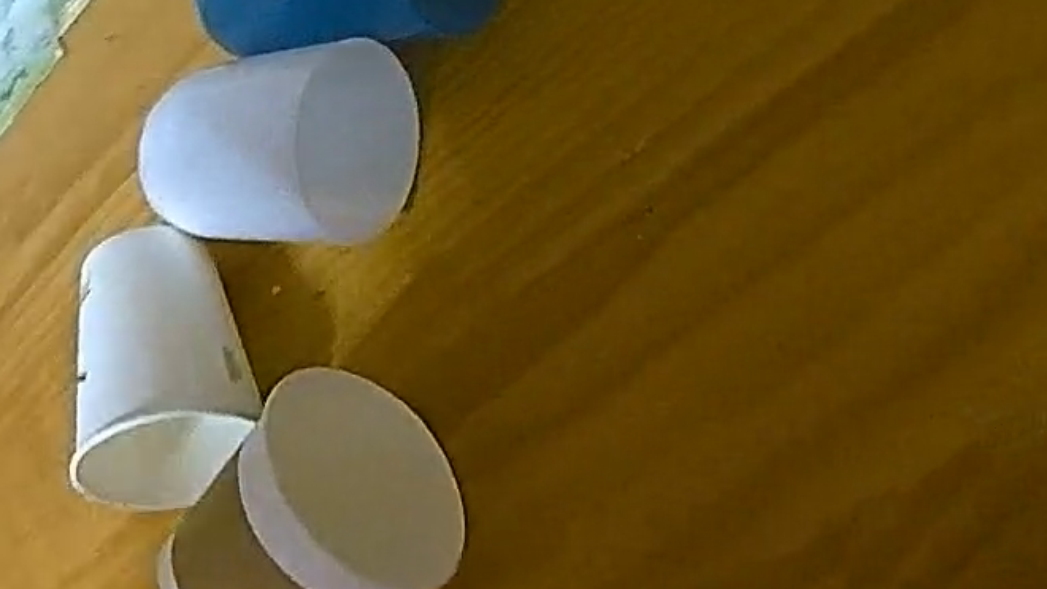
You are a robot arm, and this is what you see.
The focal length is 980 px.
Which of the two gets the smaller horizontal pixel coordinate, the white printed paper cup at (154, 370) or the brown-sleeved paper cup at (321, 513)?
the white printed paper cup
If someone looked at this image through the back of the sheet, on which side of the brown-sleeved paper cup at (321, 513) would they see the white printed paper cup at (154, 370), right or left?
right
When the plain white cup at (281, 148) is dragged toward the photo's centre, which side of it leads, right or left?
right
